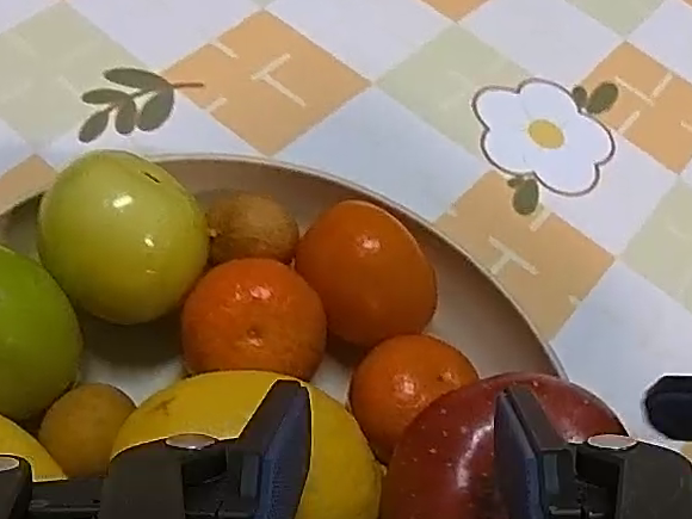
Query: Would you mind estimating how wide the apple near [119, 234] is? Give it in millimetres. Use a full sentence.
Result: The width across the apple near [119, 234] works out to 45 mm.
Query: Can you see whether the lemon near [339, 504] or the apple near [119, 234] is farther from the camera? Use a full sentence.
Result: In this photo, of the lemon near [339, 504] and the apple near [119, 234], the more distant one is the apple.
